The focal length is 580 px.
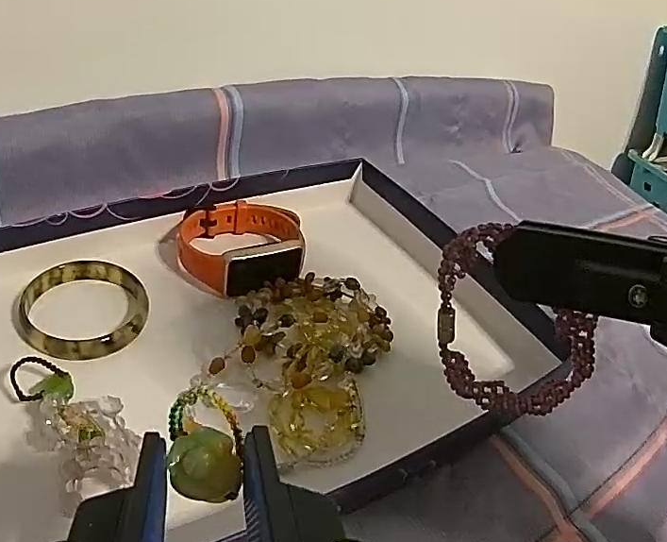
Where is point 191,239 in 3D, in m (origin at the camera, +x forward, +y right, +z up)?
(0.313, -0.078, 0.018)

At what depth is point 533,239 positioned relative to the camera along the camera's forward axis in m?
0.145

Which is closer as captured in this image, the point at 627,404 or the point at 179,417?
the point at 179,417

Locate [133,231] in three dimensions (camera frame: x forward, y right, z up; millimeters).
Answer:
(294, -106, 22)

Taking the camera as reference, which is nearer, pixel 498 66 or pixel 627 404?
pixel 627 404

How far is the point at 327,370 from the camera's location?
0.795ft

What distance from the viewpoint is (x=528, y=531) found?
216mm

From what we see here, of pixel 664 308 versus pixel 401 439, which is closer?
pixel 664 308

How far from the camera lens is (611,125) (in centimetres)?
80.8

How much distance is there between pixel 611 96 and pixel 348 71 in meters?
0.511

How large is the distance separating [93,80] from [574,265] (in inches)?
12.59

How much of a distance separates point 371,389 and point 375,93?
29.4cm

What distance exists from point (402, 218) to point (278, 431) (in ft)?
0.564

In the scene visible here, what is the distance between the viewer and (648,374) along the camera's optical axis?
1.020ft

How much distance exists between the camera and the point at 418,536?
0.205 m

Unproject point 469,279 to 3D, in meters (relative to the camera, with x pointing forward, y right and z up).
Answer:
(0.318, 0.077, -0.004)

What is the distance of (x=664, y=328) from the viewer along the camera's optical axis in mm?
123

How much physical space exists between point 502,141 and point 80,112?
434mm

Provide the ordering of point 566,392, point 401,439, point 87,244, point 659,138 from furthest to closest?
point 659,138
point 87,244
point 401,439
point 566,392

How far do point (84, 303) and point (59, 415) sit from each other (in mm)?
80

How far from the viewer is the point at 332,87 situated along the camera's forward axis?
0.448 m

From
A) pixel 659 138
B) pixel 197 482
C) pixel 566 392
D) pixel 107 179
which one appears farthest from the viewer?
pixel 659 138

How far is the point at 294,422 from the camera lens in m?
0.230
